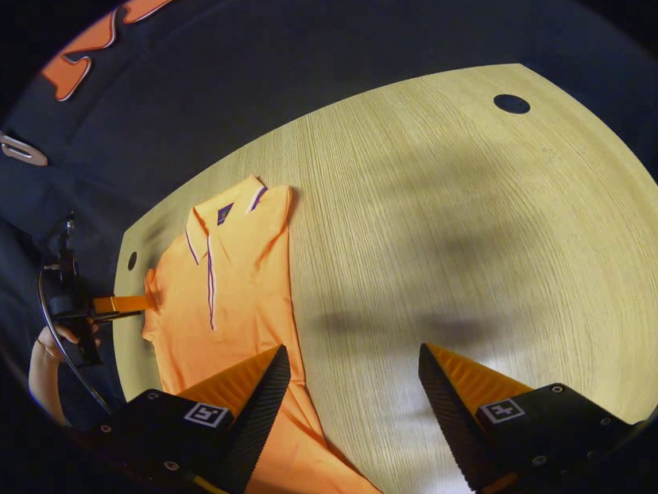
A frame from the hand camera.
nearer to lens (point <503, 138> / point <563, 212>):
Point <563, 212>
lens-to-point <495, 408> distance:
2 inches
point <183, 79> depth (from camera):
10 inches
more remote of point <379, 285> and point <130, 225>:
Point <130, 225>
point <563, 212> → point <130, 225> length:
38 inches
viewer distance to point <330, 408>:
8 inches
